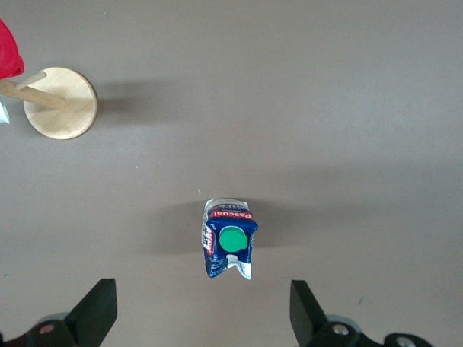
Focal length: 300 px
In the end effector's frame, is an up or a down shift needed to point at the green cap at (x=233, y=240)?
down
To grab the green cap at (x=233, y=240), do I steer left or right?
right
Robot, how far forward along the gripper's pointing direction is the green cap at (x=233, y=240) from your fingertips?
roughly 20.6 cm
